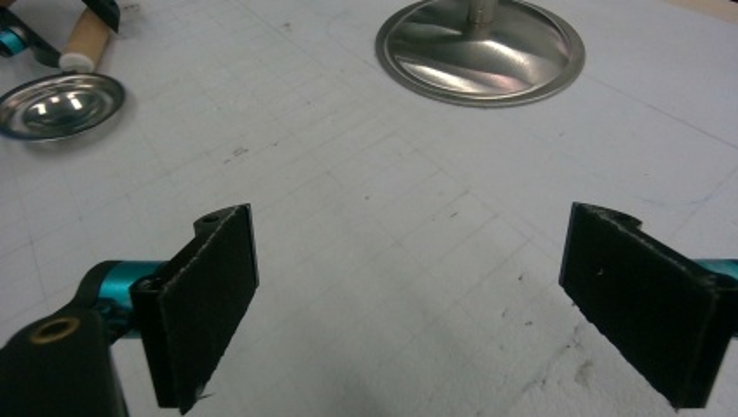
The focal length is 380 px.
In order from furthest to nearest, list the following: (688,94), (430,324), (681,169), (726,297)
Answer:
(688,94) > (681,169) > (430,324) > (726,297)

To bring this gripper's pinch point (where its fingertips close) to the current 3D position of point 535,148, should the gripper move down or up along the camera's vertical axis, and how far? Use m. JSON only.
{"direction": "up", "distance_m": 0.040}

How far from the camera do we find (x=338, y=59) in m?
0.274

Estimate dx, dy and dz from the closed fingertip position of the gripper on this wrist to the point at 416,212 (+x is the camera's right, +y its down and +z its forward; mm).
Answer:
(15, -4, 76)

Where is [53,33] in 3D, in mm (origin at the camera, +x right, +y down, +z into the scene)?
(-268, -148, 319)

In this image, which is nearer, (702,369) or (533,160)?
(702,369)

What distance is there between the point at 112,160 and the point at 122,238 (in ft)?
0.206

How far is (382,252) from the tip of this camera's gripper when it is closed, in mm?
65

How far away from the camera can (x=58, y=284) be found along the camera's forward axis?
17.4cm

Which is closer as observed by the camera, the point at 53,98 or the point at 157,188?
the point at 157,188

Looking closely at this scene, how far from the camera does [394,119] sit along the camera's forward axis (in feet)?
0.761

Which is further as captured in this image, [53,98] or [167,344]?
[53,98]

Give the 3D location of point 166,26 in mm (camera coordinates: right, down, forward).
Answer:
(-172, -154, 319)

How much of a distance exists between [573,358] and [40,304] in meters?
0.227

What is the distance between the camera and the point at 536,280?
6.41 inches

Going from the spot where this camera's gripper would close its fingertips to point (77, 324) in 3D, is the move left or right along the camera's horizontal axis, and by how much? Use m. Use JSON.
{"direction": "left", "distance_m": 0.054}

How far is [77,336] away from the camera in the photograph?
5.6 centimetres

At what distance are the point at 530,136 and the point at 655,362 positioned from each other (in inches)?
6.47

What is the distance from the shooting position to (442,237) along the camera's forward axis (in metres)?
0.179

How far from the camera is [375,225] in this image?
0.608ft

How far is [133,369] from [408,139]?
0.170m

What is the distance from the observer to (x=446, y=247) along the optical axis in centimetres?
17.5

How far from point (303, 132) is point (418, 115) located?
71 millimetres

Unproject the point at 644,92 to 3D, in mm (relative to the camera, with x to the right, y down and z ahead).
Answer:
(172, -72, 234)

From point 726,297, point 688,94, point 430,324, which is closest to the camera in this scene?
point 726,297

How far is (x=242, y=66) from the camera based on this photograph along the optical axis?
0.904 ft

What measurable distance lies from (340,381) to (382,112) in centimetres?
15.8
